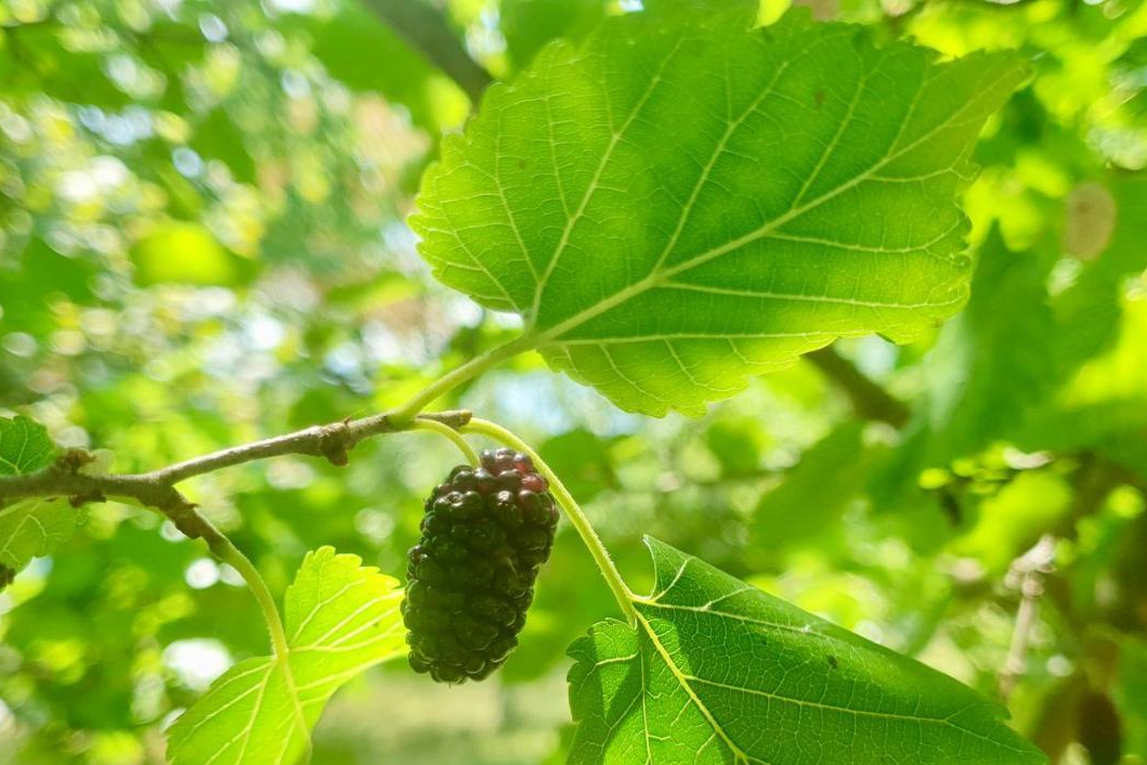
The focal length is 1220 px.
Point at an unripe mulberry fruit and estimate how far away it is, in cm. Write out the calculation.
Position in the image: (477, 565)
Endpoints: (438, 682), (516, 451)
Span in the image = √((516 − 438)² + (682 − 451)²) = 244 px
True span ≈ 2.3 cm
Distance = focal length × true span ÷ span in the image = 1220 × 2.3 ÷ 244 = 11.5 cm
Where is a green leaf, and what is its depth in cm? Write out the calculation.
Position in the image: (713, 199)
Endpoints: (421, 246), (966, 158)
Span in the image = √((966 − 421)² + (246 − 158)²) = 552 px
True span ≈ 5.1 cm
Distance = focal length × true span ÷ span in the image = 1220 × 5.1 ÷ 552 = 11.3 cm
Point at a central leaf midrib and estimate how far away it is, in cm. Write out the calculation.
Position in the image: (750, 236)
Endpoints: (525, 340), (1012, 82)
Span in the image = √((1012 − 525)² + (340 − 82)²) = 551 px
True span ≈ 5.4 cm
Distance = focal length × true span ÷ span in the image = 1220 × 5.4 ÷ 551 = 12.0 cm
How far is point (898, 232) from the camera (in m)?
0.11
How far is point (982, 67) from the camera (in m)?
0.10
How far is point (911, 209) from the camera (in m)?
0.11
